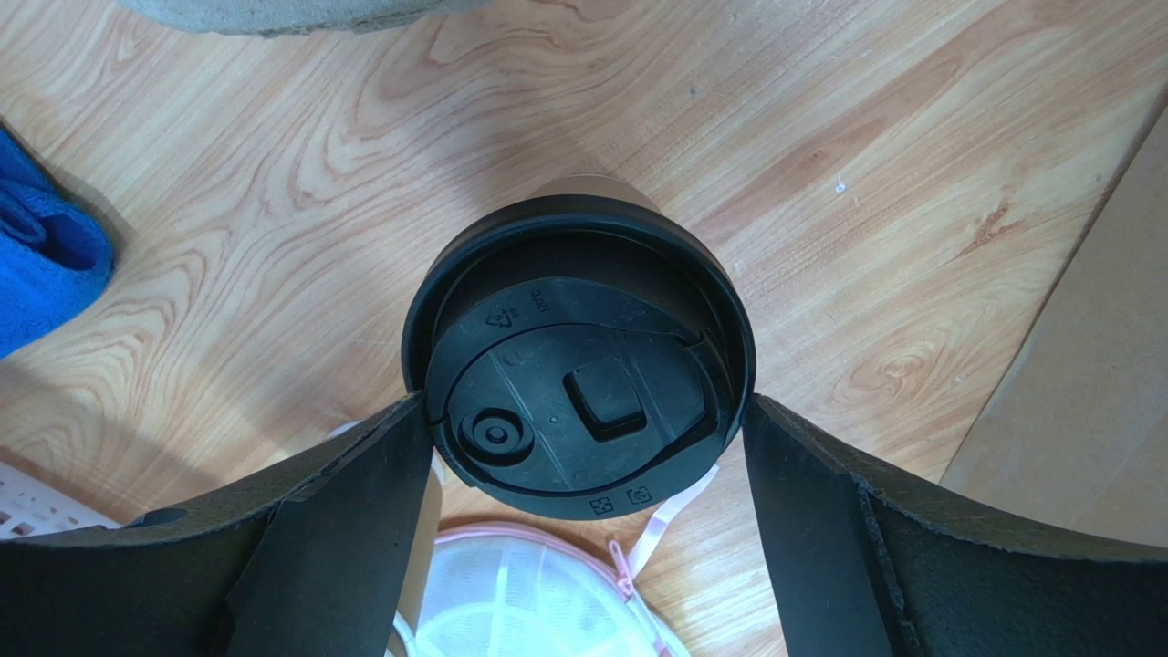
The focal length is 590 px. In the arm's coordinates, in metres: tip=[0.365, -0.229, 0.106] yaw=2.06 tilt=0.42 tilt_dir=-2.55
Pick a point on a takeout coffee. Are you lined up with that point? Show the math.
Takeout coffee: pixel (576, 384)
Spot straight below the gripper: (589, 409)
Error right in the picture ≈ -0.003 m
Error up in the picture ≈ 0.014 m
Picture right, in the arm's axes = (cos(yaw), sin(yaw)) = (cos(2.06), sin(2.06)) = (-0.470, 0.883)
Picture up, in the arm's axes = (-sin(yaw), cos(yaw)) = (-0.883, -0.470)
Move = error right * picture right + error up * picture up = -0.003 * (-0.470, 0.883) + 0.014 * (-0.883, -0.470) = (-0.011, -0.009) m
Target = tip + move = (0.365, -0.229) + (-0.011, -0.009) = (0.354, -0.238) m
Length of the move = sqrt((-0.011)^2 + (-0.009)^2) = 0.014 m
Lined up (within 0.02 m)? 0.014 < 0.02, so yes
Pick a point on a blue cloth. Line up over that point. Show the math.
Blue cloth: pixel (42, 261)
Spot straight below the gripper: (589, 409)
Error right in the picture ≈ -0.198 m
Error up in the picture ≈ 0.014 m
Picture right, in the arm's axes = (cos(yaw), sin(yaw)) = (cos(2.06), sin(2.06)) = (-0.470, 0.883)
Picture up, in the arm's axes = (-sin(yaw), cos(yaw)) = (-0.883, -0.470)
Move = error right * picture right + error up * picture up = -0.198 * (-0.470, 0.883) + 0.014 * (-0.883, -0.470) = (0.081, -0.181) m
Target = tip + move = (0.365, -0.229) + (0.081, -0.181) = (0.446, -0.410) m
Length of the move = sqrt(0.081^2 + (-0.181)^2) = 0.198 m
Lined up before moving (within 0.02 m)? 0.198 >= 0.02, so no
